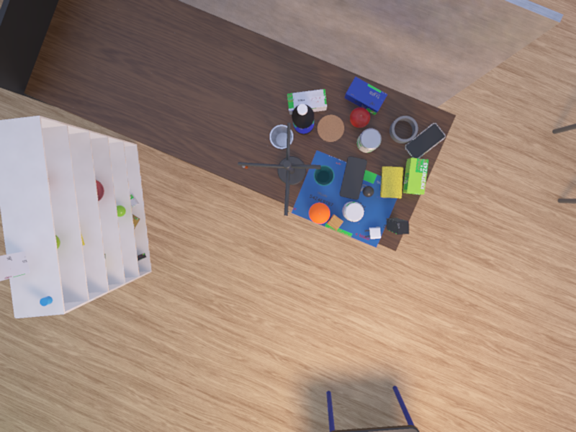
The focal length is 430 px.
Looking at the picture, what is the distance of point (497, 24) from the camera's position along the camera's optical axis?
1.167m

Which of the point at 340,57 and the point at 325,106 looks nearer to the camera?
the point at 325,106

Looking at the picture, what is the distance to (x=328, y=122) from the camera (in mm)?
1626

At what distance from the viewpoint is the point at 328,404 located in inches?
92.58

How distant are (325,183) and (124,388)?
1955mm

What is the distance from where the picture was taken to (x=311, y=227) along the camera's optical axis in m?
2.471

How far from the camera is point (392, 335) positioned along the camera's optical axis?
8.127 feet

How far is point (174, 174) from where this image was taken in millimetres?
2497

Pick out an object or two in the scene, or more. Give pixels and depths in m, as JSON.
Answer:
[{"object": "can", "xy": [369, 140], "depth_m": 1.517}, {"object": "cup", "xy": [280, 136], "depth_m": 1.405}, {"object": "coaster", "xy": [330, 128], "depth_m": 1.627}]

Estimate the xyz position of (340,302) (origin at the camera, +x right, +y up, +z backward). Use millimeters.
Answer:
(298, -491, -2483)

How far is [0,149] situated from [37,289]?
0.540 m

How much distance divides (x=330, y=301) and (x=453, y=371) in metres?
0.799

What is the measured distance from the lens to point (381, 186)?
63.10 inches

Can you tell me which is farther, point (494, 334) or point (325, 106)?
point (494, 334)

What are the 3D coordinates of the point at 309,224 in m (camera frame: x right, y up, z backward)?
(0.121, -0.047, -2.471)

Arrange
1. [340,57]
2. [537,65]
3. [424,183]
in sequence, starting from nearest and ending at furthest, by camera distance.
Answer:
1. [424,183]
2. [340,57]
3. [537,65]

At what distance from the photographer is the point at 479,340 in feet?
8.049

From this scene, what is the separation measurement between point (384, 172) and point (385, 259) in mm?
972
